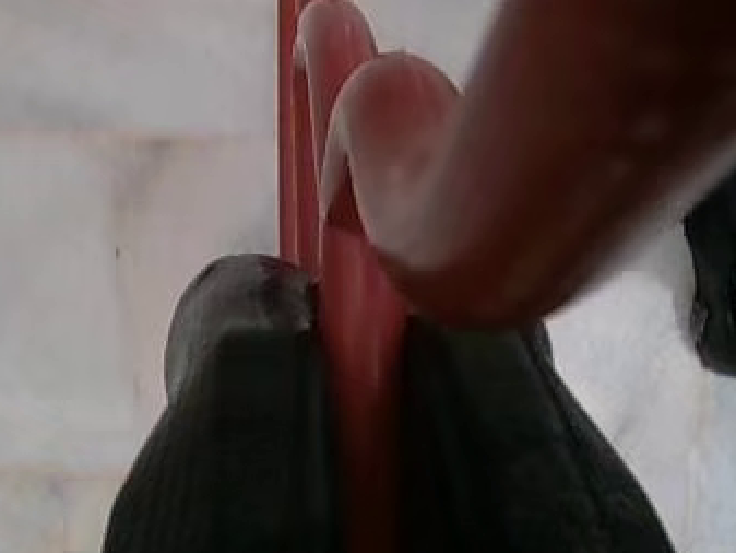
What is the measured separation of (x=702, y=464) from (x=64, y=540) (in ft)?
1.62

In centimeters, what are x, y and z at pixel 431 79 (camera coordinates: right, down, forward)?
(0.6, -2.0, 9.3)

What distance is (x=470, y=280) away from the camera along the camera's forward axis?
83 millimetres

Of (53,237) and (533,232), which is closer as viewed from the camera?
(533,232)

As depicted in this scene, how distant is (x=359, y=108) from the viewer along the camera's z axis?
0.297 ft

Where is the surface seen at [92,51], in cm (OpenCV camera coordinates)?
(-19.6, -16.0, 61.4)

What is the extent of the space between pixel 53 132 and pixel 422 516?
61.2 cm

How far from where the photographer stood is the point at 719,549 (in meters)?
0.73

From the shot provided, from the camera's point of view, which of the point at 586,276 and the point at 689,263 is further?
the point at 689,263

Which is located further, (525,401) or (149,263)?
(149,263)

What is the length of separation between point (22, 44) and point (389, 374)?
2.002 ft

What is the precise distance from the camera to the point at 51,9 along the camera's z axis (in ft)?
1.99

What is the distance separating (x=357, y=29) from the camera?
0.384 ft

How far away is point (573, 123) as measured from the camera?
0.264 ft

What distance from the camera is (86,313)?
64.9cm

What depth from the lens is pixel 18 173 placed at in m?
0.62

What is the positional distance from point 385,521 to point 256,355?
0.02 metres
